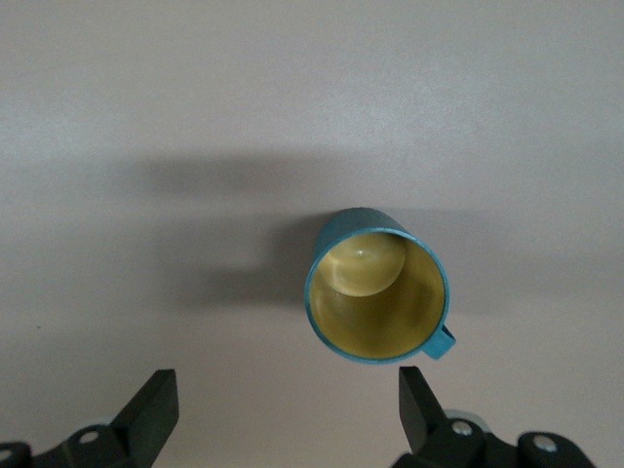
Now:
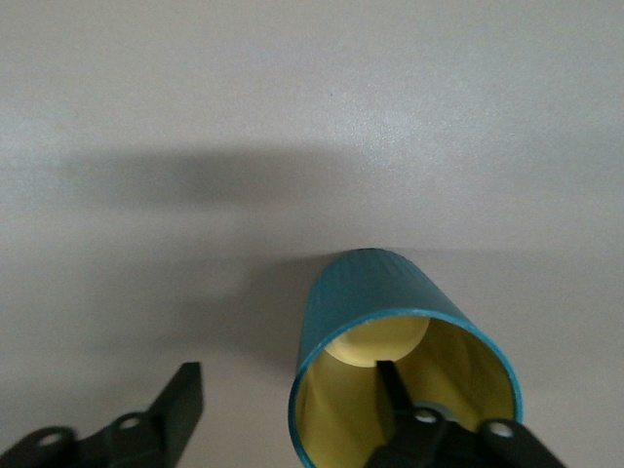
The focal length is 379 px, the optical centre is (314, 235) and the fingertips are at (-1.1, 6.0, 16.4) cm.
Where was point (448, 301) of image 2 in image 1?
[409, 233]
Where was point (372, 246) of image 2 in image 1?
[362, 205]
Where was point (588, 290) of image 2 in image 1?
[519, 240]
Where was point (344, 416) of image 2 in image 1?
[343, 320]
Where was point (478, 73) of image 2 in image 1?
[438, 80]
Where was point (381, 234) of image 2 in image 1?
[368, 197]
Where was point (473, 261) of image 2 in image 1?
[436, 218]
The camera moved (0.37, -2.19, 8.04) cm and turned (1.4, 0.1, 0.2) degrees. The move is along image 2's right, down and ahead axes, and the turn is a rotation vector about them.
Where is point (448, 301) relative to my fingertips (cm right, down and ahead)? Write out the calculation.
In image 1: (409, 233)
Lens distortion: small
Without the rotation = (409, 233) rotated by (-1.4, -0.1, -0.2) degrees = (408, 242)
Shift in y = 242 − 301 = -59 px
Pixels from centre = 242 − 235 = 7 px
Depth = (focal length × move down − pixels from centre × move ahead) / shift = (379 × (-2.19) − 7 × 8.04) / (-59) = (-830.01 − 56.28) / (-59) = -886.29 / (-59) = 15.0 cm
Right of the camera = (x − centre x) × depth / focal length = (448 − 314) × 15.0 / 379 = 5.3 cm
Down from the camera = (y − centre y) × depth / focal length = (301 − 235) × 15.0 / 379 = 2.6 cm
From the fingertips = (right, down, depth) − fingertips = (5.3, 2.6, 15.0) − (-1.1, 6.0, 16.4) = (6.4, -3.4, -1.4) cm
Between the fingers? no
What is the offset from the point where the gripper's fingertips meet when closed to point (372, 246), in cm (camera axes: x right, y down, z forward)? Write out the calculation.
In image 1: (362, 205)
Lens distortion: small
Without the rotation = (362, 205) rotated by (-1.4, -0.1, -0.2) degrees = (361, 214)
Shift in y = 214 − 246 = -32 px
Pixels from centre = 214 − 235 = -21 px
Depth = (focal length × move down − pixels from centre × move ahead) / shift = (379 × (-2.19) − (-21) × 8.04) / (-32) = (-830.01 − (-168.84)) / (-32) = -661.17 / (-32) = 20.7 cm
Right of the camera = (x − centre x) × depth / focal length = (372 − 314) × 20.7 / 379 = 3.2 cm
Down from the camera = (y − centre y) × depth / focal length = (246 − 235) × 20.7 / 379 = 0.6 cm
From the fingertips = (right, down, depth) − fingertips = (3.2, 0.6, 20.7) − (-1.1, 6.0, 16.4) = (4.3, -5.4, 4.3) cm
Between the fingers? no
